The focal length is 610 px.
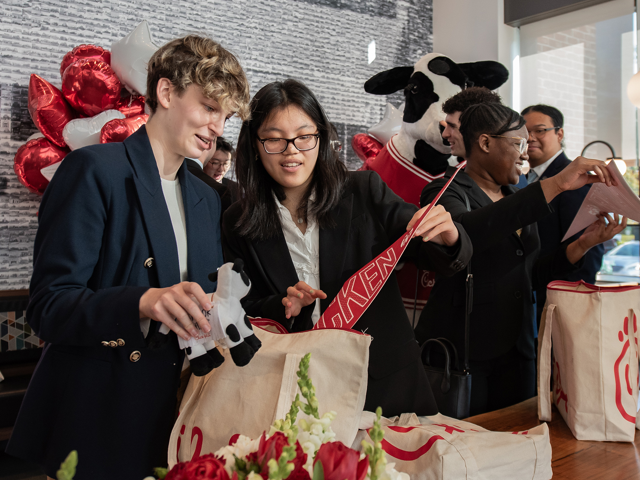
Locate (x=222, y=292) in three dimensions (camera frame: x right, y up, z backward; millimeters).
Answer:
(-152, -82, -960)

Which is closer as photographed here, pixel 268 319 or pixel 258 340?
pixel 258 340

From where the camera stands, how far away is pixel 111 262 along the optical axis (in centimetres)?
124

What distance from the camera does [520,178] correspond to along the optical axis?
244 centimetres

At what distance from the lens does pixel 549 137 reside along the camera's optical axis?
3.18 meters

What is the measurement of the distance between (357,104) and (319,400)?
4305mm

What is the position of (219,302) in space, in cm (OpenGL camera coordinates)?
(-16, -10, -97)

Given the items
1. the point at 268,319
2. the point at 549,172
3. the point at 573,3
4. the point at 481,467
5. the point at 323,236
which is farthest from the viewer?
the point at 573,3

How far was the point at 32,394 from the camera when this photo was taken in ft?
4.18

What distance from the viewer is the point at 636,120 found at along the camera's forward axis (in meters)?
4.63

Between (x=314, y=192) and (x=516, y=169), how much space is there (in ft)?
2.44

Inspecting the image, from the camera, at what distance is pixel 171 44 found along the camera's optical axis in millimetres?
1347

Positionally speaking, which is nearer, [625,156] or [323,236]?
[323,236]

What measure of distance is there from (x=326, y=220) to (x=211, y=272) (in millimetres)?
300

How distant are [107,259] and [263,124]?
50cm

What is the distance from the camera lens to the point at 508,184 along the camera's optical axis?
1952 mm

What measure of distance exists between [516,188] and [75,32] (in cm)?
292

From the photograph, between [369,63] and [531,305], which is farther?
[369,63]

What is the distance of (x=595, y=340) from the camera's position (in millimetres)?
1301

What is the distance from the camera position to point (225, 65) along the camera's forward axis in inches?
52.2

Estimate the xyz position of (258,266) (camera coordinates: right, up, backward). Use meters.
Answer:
(-0.15, -0.06, -1.46)

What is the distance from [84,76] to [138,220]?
96.1 inches

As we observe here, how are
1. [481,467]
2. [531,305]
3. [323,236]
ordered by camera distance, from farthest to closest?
[531,305], [323,236], [481,467]
